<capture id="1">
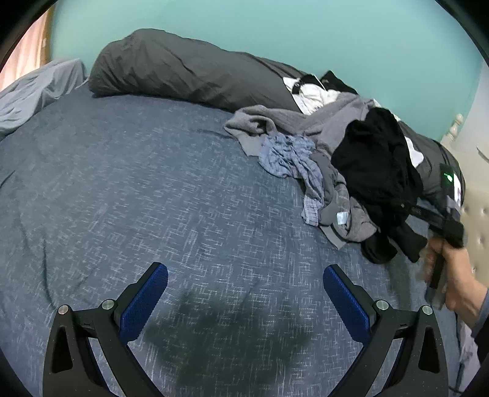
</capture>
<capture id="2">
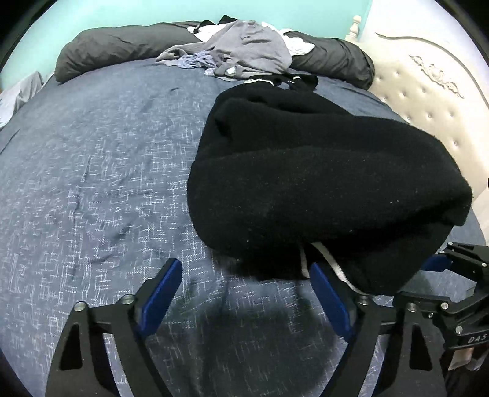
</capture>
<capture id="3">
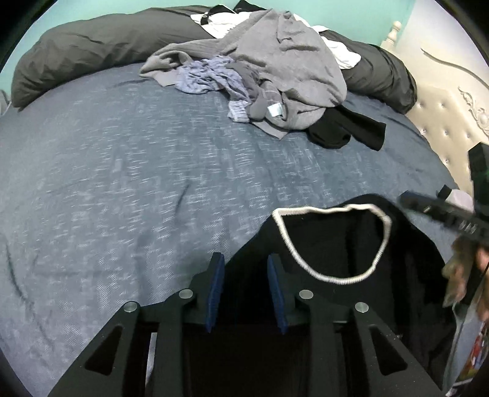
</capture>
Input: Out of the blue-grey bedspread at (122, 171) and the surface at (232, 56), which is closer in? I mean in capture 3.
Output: The blue-grey bedspread at (122, 171).
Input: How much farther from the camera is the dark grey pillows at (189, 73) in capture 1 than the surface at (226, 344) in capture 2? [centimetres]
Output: 30 centimeters.
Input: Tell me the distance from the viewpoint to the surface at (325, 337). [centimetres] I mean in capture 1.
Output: Roughly 19 centimeters.
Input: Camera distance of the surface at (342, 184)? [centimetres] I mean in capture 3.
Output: Roughly 26 centimeters.
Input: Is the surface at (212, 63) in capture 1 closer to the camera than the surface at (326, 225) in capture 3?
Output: No.
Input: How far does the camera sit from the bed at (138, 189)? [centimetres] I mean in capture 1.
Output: Roughly 25 centimeters.
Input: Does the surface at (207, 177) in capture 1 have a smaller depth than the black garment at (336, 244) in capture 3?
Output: No.
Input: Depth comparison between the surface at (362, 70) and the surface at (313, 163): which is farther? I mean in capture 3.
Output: The surface at (362, 70).
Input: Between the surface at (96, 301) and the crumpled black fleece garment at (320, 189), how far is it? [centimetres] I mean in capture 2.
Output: Roughly 20 centimeters.
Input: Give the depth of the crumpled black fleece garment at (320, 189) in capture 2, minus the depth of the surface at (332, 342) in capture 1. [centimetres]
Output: -9 centimeters.
